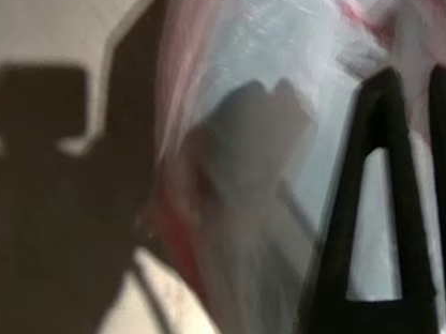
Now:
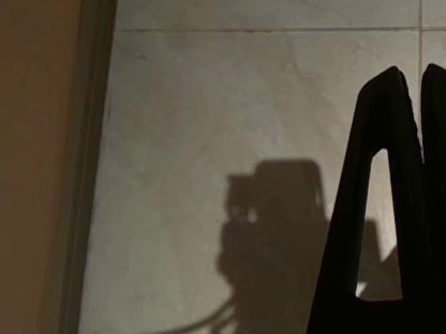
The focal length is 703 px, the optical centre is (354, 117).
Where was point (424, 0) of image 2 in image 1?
out of view
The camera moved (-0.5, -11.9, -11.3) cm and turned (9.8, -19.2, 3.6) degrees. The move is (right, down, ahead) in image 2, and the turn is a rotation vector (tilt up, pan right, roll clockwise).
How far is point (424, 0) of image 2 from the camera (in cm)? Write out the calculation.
In image 1: out of view, so can't triangulate
Depth by eye ≈ 68.0 cm
